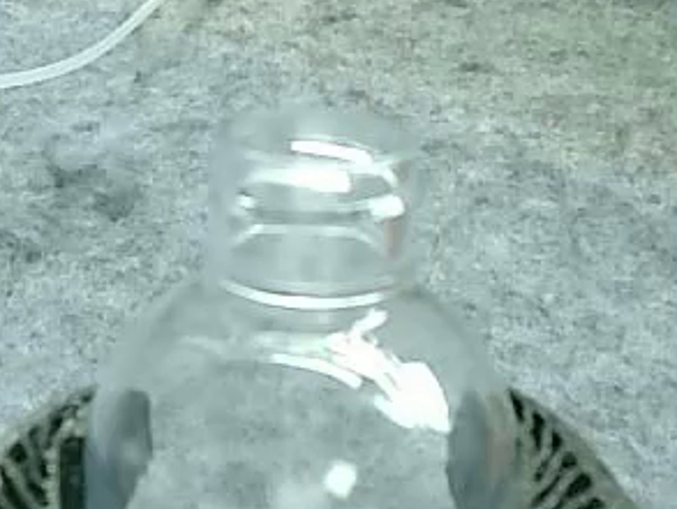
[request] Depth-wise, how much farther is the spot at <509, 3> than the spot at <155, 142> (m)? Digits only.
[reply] 0.038
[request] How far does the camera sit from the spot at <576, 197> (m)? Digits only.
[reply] 0.251
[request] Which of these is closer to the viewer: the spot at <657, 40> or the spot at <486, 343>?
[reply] spot at <486, 343>
